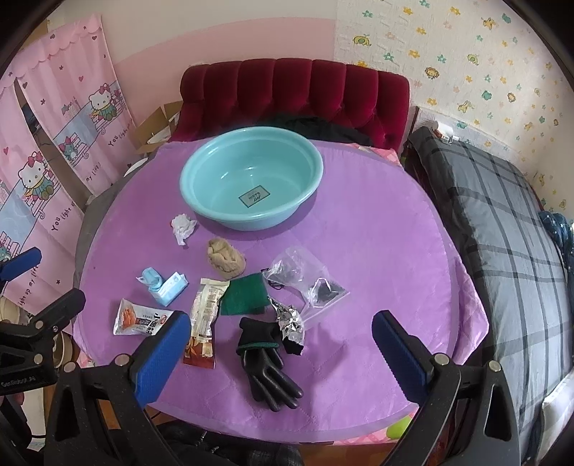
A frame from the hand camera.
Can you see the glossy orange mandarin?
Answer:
nope
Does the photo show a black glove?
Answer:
yep
